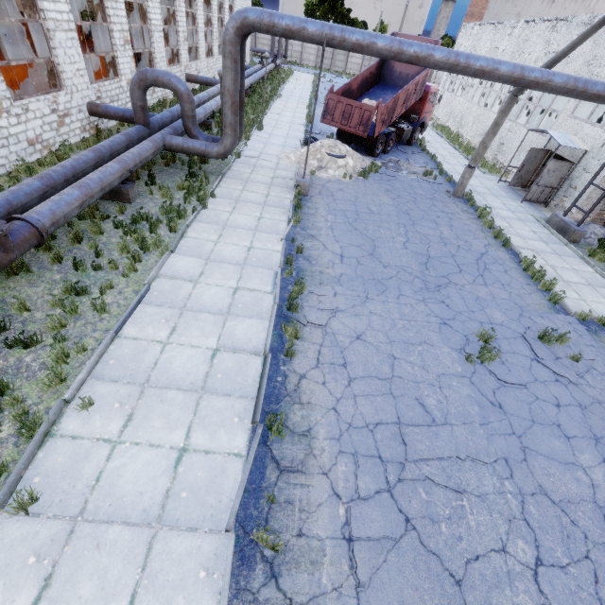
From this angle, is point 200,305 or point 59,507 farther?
point 200,305

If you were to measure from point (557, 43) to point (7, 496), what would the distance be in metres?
29.1

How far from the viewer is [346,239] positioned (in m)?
10.5

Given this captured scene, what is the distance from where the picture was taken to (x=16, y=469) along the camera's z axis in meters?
4.10

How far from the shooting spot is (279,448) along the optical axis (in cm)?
490

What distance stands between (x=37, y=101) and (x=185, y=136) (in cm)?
625

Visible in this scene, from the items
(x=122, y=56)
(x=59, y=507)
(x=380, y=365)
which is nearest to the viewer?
(x=59, y=507)

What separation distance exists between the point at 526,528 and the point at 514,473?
845 millimetres

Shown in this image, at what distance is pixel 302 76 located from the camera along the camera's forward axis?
4491cm

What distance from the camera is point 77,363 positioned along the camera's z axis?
5523 millimetres

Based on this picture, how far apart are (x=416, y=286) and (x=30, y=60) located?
1535cm

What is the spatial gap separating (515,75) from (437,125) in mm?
23008

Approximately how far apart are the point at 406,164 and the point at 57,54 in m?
17.2

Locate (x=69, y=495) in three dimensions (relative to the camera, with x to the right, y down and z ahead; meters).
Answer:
(-3.15, 2.61, 4.09)

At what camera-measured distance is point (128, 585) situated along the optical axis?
3.55 metres

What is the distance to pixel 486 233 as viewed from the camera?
1279cm

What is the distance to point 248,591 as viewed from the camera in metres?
3.68

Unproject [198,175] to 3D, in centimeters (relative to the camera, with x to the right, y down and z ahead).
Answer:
(-406, -495, 1177)

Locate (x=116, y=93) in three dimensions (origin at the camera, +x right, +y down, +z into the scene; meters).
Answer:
(-9.43, -10.63, 15.36)

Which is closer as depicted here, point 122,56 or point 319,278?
point 319,278

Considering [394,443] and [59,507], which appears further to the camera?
[394,443]

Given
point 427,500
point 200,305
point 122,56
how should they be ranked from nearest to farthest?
point 427,500
point 200,305
point 122,56

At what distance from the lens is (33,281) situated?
6.83 m
